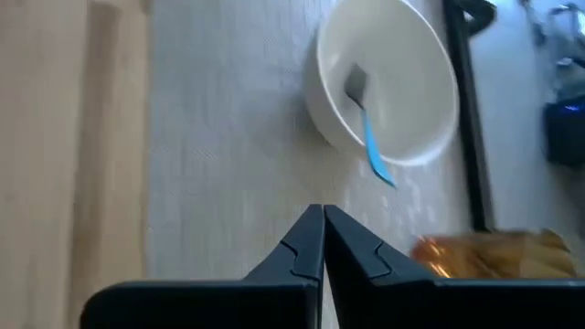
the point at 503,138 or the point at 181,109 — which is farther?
the point at 503,138

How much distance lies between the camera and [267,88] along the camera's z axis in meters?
0.269

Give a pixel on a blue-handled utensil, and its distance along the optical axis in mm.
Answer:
(371,145), 221 mm

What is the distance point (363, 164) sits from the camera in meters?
0.307

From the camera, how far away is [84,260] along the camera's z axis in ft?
0.628

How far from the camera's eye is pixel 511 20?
7.371 feet

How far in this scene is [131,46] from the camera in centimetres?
22.2

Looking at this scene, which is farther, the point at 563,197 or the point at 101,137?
the point at 563,197

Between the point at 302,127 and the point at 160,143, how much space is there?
12.3cm

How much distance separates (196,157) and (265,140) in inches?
2.38

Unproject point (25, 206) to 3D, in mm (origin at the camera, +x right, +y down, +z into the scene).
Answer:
(-168, 25, 182)

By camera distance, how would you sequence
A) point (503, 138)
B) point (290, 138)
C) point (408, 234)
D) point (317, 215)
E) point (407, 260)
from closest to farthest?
point (407, 260), point (317, 215), point (290, 138), point (408, 234), point (503, 138)

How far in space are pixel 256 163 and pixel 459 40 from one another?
0.333m

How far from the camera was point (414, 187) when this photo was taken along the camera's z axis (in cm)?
33.6

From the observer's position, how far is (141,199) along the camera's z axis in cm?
21.1

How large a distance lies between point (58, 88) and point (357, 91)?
0.819 feet

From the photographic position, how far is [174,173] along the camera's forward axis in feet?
0.733

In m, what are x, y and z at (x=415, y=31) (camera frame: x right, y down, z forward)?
(0.110, -0.125, 0.275)
